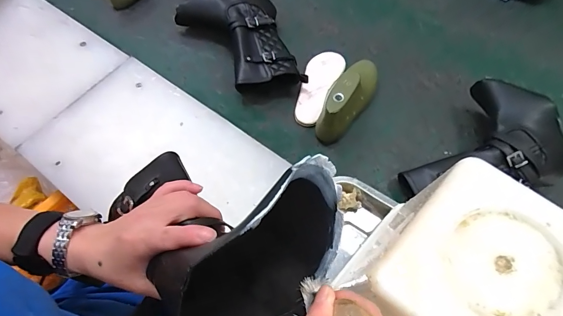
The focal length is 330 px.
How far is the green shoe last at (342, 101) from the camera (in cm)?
52.9
